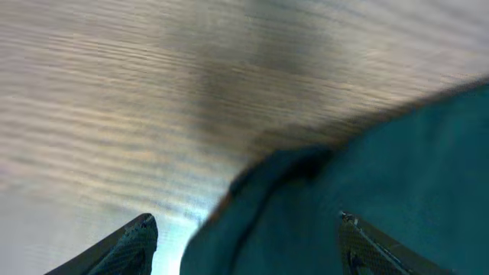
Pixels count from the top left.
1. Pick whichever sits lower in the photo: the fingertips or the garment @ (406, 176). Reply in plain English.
In the photo, the fingertips appear lower than the garment @ (406, 176).
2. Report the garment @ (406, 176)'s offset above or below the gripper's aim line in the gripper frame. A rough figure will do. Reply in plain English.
You'd move 52 mm down.
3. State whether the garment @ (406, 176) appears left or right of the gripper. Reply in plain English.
right
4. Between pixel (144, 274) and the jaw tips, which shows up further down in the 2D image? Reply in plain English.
In the 2D image, pixel (144, 274) appears further down.
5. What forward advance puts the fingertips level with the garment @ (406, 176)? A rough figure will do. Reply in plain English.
106 mm.
